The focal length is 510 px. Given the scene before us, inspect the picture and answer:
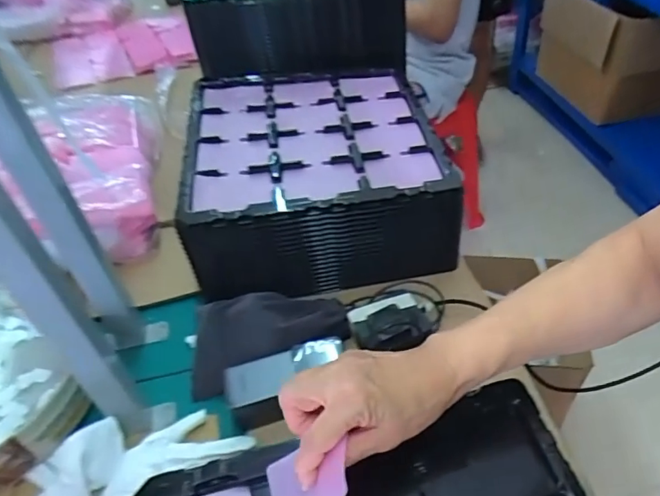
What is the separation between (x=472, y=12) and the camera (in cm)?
133.5

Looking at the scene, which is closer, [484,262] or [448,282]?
[448,282]

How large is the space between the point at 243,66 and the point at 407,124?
42.4 centimetres

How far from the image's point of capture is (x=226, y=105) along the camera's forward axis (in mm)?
801

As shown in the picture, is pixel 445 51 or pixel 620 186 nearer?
pixel 445 51

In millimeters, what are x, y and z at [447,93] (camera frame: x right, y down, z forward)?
(339, -438, 1452)

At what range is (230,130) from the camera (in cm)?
74.7

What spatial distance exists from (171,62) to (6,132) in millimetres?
808

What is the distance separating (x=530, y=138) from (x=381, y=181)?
1.558 m

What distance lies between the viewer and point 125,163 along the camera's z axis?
32.74 inches

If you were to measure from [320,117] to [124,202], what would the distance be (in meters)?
0.294

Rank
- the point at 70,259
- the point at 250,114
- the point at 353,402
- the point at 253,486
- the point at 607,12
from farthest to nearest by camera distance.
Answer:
the point at 607,12 → the point at 250,114 → the point at 70,259 → the point at 253,486 → the point at 353,402

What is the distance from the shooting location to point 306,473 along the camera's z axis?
0.364 meters

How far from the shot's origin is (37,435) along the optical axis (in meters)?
0.531

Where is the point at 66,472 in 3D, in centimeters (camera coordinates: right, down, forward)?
(-24.5, 21.2, 50.7)

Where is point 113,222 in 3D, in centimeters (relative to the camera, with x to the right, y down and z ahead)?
(-27.8, -3.2, 71.5)

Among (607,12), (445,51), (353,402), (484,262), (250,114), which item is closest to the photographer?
(353,402)

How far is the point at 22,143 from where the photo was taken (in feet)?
1.639

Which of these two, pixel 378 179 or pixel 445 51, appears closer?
pixel 378 179

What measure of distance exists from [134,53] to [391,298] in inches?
39.62

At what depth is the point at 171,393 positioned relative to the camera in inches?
23.87

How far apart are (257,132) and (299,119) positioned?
2.61 inches

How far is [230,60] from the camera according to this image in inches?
39.04
